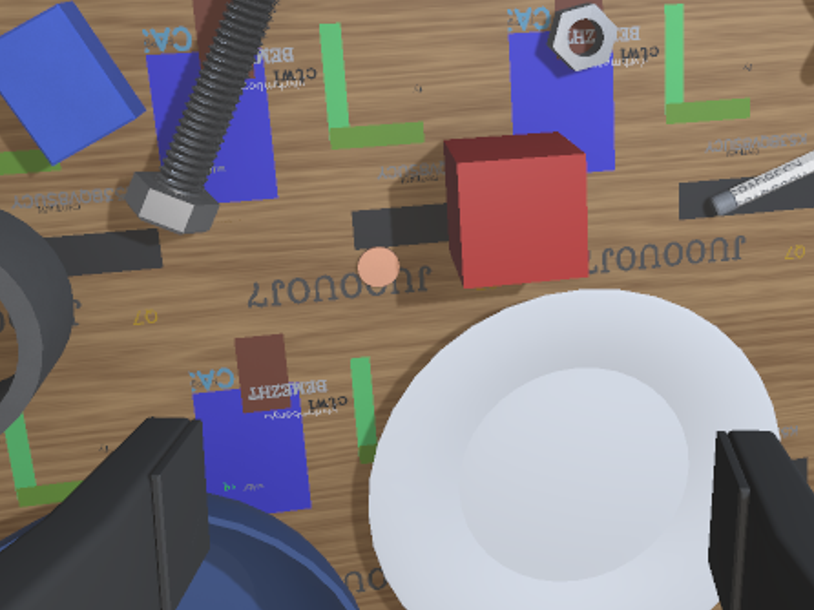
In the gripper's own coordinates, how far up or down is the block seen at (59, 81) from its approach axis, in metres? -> up by 0.033 m
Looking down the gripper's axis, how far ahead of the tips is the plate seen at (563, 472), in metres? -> roughly 0.307 m
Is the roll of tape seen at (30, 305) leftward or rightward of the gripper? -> left
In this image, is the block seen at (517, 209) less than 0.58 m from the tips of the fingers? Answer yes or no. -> yes
